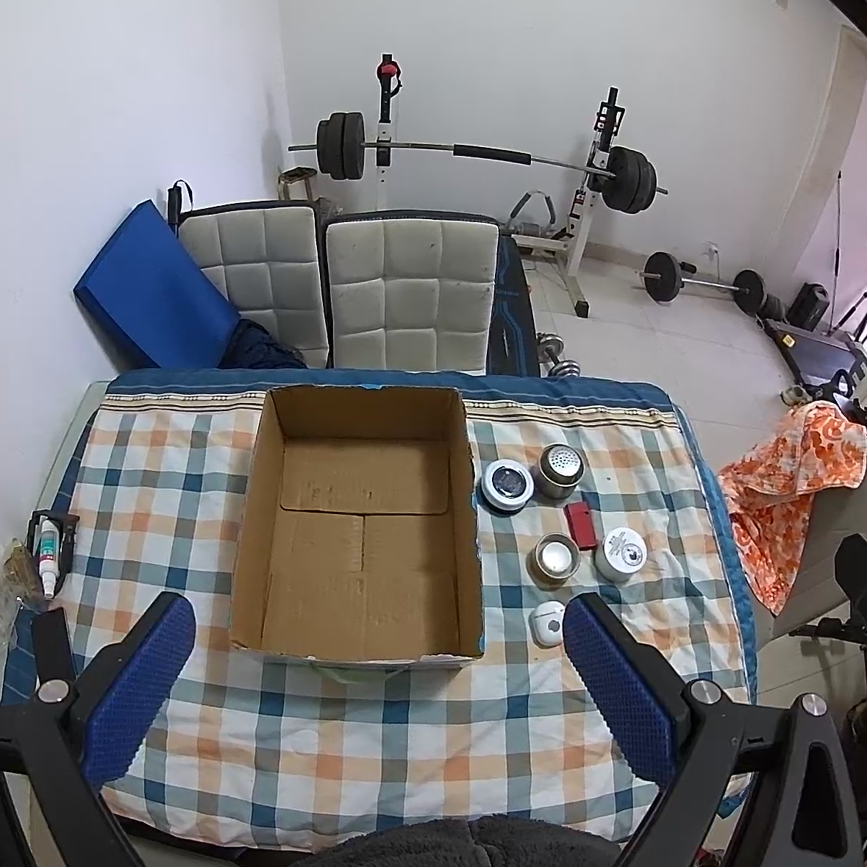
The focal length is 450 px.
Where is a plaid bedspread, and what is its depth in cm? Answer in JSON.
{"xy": [257, 751], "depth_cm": 43.2}
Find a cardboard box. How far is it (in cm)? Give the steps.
Location: (359, 552)
Edges: (355, 663), (359, 387)
Size in pixels = √((359 − 355)² + (663 − 387)²) = 276 px
Physical size ≈ 35.0 cm
Distance = focal length × physical size ÷ size in pixels = 450 × 35.0 ÷ 276 = 57.1 cm
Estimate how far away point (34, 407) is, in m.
0.625
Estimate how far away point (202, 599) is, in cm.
53.7
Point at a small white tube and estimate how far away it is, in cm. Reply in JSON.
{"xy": [48, 532], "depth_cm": 56.4}
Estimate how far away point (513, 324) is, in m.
1.695
